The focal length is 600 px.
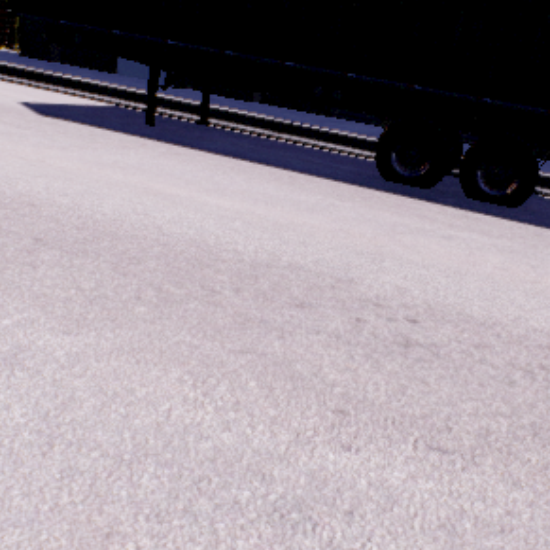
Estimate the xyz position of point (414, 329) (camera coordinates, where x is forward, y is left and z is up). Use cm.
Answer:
(280, -67, -26)

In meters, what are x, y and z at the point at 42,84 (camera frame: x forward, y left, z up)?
(12.04, 4.32, 3.62)

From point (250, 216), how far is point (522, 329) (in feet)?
7.26

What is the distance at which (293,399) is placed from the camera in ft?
6.71

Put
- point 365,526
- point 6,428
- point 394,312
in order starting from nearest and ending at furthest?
point 365,526 → point 6,428 → point 394,312

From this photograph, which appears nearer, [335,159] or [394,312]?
[394,312]

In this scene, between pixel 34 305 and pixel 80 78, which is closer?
pixel 34 305

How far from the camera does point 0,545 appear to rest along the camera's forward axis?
1.34 meters

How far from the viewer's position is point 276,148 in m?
8.99

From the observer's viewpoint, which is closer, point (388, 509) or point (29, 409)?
point (388, 509)

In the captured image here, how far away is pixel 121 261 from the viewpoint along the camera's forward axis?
3143mm

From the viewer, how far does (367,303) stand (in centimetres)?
307

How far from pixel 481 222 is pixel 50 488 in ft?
16.9

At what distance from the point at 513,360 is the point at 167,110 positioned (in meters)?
9.62

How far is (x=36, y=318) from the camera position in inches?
94.2

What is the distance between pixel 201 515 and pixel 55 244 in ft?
6.98

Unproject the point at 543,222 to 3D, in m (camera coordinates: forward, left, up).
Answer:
(6.46, -3.03, 0.59)

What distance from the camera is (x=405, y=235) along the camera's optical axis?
15.5 feet

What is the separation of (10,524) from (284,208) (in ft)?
12.4

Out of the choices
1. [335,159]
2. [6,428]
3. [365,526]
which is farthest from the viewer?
[335,159]

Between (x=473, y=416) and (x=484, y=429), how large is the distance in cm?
8

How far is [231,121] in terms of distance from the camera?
35.9ft

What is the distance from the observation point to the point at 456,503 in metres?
1.62
